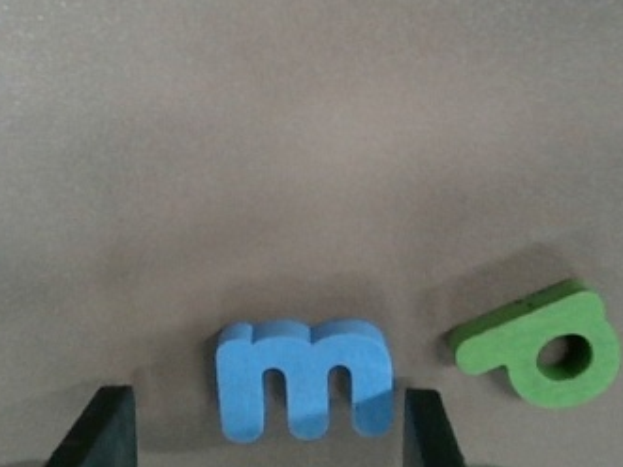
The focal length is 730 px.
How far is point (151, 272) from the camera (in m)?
0.15
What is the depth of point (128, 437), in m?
0.15
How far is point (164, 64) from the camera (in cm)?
14.4
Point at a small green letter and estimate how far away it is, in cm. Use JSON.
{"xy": [509, 336], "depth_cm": 14.9}
